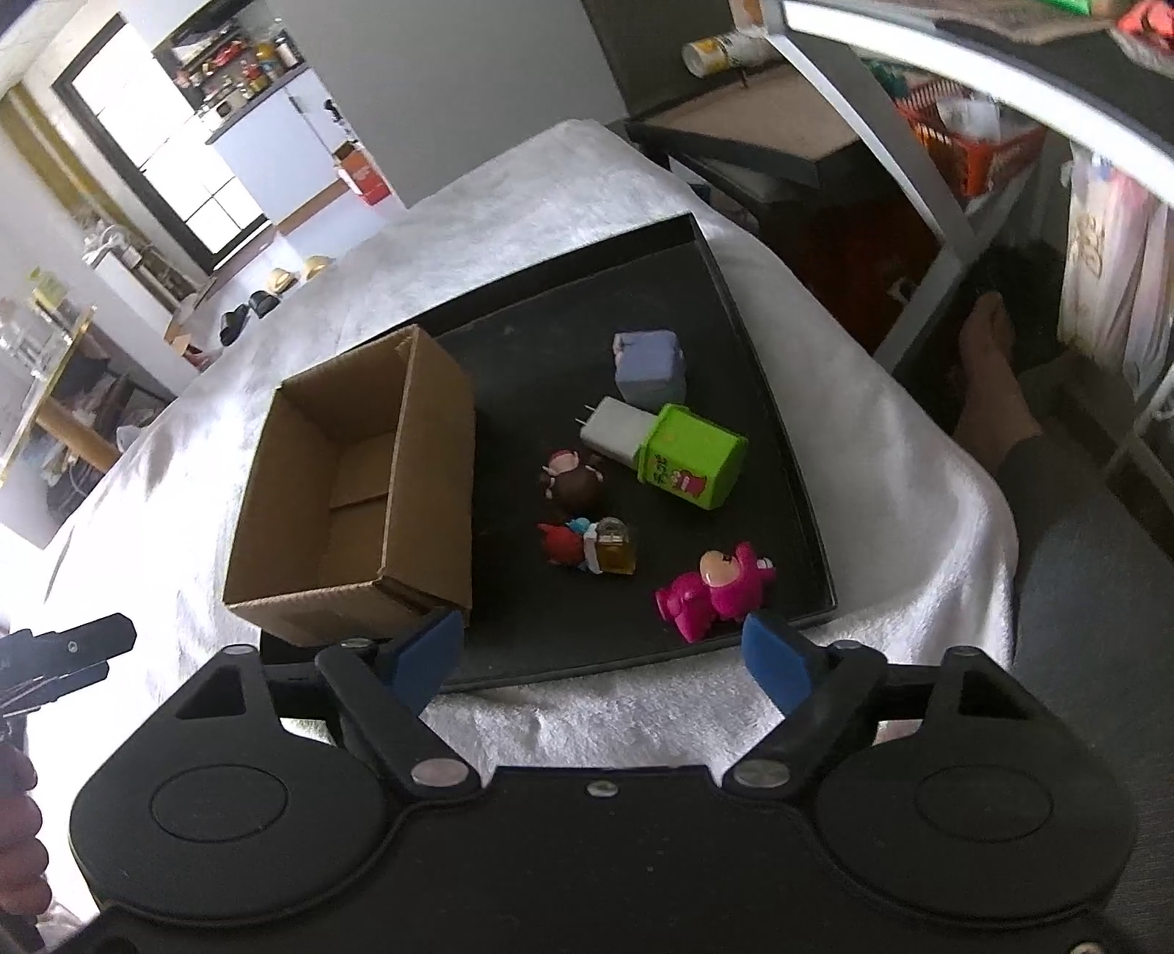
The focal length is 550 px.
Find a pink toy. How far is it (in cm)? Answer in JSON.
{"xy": [727, 588], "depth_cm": 25.9}
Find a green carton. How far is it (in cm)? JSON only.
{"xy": [687, 455], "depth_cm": 28.6}
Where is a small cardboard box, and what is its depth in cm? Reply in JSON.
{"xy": [356, 511], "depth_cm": 38.9}
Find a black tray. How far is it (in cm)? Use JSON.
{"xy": [532, 336], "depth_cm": 43.1}
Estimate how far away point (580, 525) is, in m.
0.305
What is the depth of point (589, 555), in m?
0.303
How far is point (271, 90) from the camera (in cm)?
163.6
